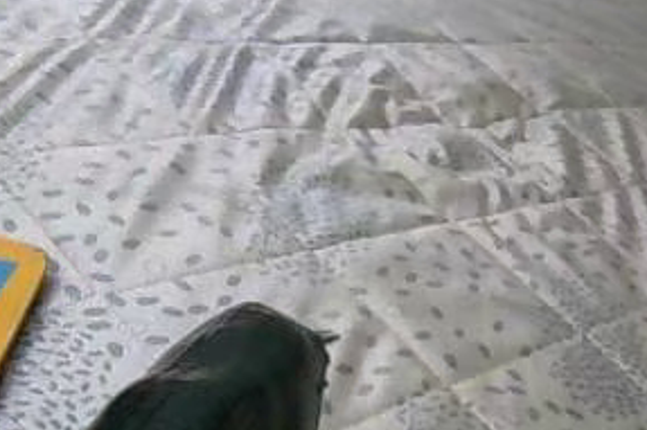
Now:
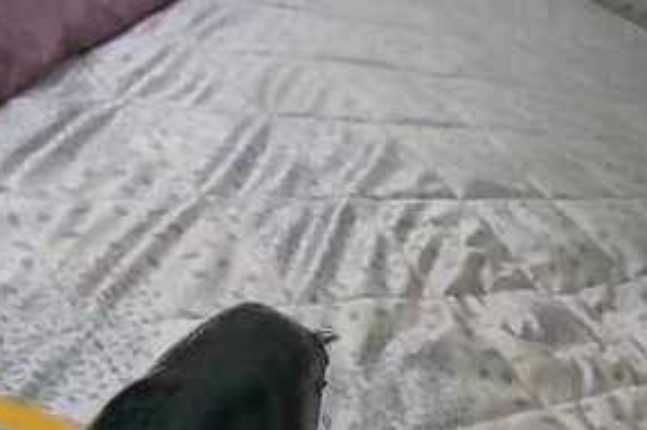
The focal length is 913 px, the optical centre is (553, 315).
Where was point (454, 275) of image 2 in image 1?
[357, 109]
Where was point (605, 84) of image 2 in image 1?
out of view
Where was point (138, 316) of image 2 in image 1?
[30, 144]
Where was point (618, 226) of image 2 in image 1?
[529, 67]
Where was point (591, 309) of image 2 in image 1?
[500, 140]
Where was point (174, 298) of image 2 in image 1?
[67, 129]
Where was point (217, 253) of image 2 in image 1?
[110, 89]
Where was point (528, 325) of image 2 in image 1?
[434, 152]
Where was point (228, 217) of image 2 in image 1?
[119, 58]
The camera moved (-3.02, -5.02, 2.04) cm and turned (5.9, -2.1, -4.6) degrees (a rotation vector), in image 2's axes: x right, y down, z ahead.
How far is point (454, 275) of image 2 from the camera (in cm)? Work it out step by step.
In image 1: (357, 109)
Lens distortion: small
Corrected for the turn = (357, 109) rotated by (-5.9, 2.1, 4.6) degrees = (408, 194)
Shift in y = 194 - 275 = -81 px
Pixels from centre = 194 - 315 = -121 px
Depth = (focal length * move down - pixels from centre * move ahead) / shift = (913 * (-5.02) - (-121) * 2.04) / (-81) = (-4583.26 - (-246.84)) / (-81) = -4336.42 / (-81) = 53.5 cm
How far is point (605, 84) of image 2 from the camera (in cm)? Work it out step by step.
In image 1: out of view, so can't triangulate
Depth by eye ≈ 101.7 cm
